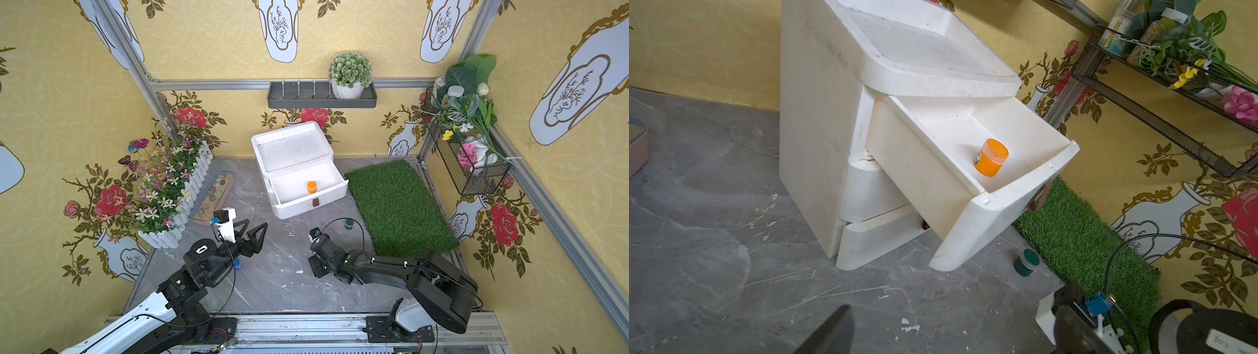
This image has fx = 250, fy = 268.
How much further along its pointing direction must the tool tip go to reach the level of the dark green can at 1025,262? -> 0.264 m
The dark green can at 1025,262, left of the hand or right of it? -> right
